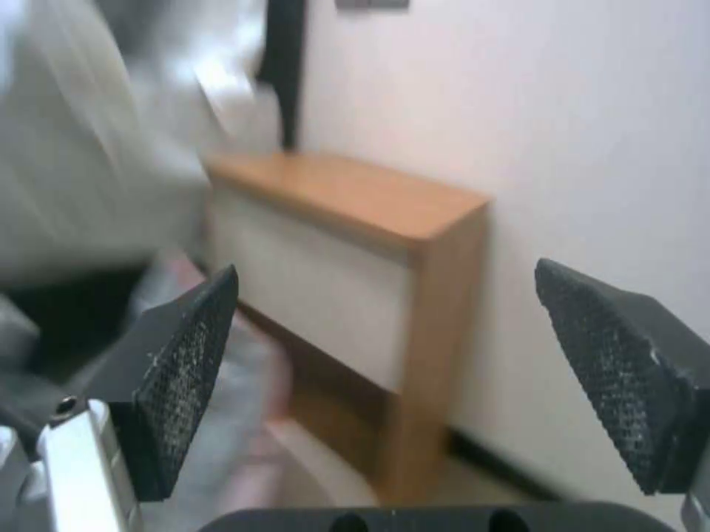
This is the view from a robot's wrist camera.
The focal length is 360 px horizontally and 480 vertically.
Query: In this picture, how far from the camera is point (535, 400)?
A. 113 centimeters
B. 44 centimeters
C. 71 centimeters
D. 181 centimeters
Result: C
Query: Hey, which is nearer the camera, point (91, 202) or point (553, 79)?
A. point (91, 202)
B. point (553, 79)
Result: A
Query: Estimate depth: point (499, 167).
A. 37 centimeters
B. 66 centimeters
C. 208 centimeters
D. 118 centimeters
Result: B
Query: How far into the scene is point (459, 226), counting from the camera?
A. 114 centimeters
B. 25 centimeters
C. 53 centimeters
D. 245 centimeters
Result: C
